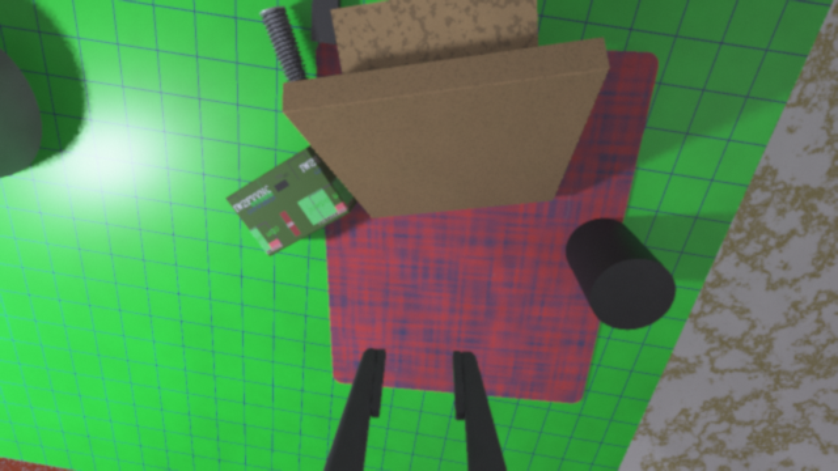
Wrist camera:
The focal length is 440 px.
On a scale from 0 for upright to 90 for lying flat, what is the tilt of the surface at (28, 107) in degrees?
0
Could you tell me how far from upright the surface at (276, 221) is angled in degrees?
90
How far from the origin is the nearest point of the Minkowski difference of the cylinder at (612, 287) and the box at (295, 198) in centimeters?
14.9
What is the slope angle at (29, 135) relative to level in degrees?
90
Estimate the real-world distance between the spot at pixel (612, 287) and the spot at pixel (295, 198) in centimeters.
19.9
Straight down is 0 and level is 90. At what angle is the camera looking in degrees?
23
